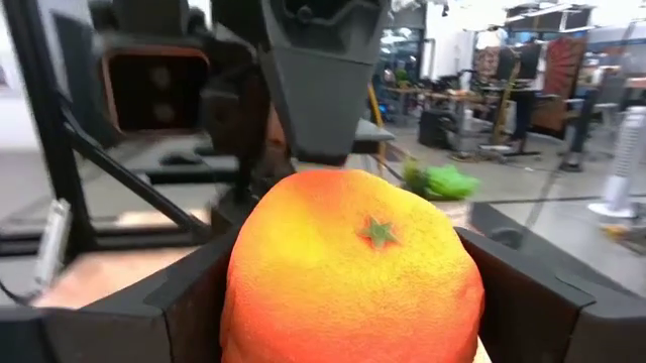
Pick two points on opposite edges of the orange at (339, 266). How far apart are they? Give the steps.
True span ≈ 6.0 cm
Endpoints: (229, 266), (475, 266)
Apparent span = 475 - 229 = 246 px
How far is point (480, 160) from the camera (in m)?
4.20
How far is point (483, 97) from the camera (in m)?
4.32
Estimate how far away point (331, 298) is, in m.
0.07
